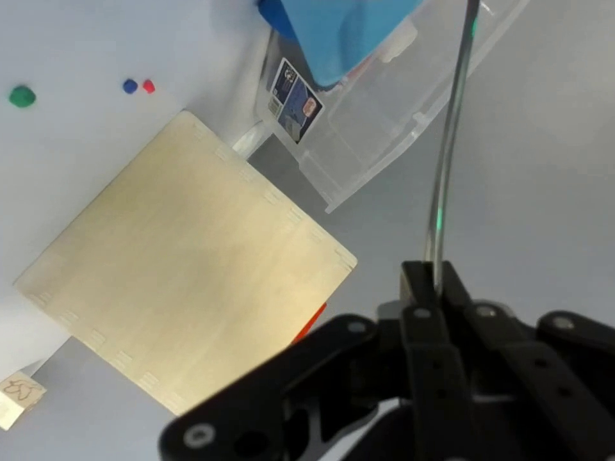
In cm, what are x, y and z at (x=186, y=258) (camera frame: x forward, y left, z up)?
(28.5, 7.1, -1.7)

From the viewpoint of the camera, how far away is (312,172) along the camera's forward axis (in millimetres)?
413

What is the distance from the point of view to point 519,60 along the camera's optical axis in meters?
0.67

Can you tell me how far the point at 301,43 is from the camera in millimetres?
202

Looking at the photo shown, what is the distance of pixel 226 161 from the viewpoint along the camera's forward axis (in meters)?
0.29

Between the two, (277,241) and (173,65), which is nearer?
(173,65)

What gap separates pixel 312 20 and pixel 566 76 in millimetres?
618

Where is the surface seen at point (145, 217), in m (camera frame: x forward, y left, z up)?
(0.284, 0.094, 0.008)

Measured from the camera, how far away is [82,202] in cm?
27.2

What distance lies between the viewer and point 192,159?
28.7 cm

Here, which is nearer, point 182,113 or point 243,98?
point 182,113

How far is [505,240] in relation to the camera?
25.06 inches

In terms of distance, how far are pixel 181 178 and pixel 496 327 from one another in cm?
21.7

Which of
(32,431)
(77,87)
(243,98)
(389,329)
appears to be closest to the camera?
(389,329)

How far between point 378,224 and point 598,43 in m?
0.44

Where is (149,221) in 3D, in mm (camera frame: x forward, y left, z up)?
(284, 92, 5)

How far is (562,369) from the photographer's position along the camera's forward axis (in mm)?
92

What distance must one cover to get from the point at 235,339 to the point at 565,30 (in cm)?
67.8

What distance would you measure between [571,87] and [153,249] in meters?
0.65

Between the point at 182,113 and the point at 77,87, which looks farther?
the point at 182,113

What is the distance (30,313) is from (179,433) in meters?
0.32

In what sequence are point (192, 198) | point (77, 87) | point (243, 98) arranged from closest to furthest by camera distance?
point (77, 87) < point (192, 198) < point (243, 98)

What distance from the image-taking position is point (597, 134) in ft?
2.16
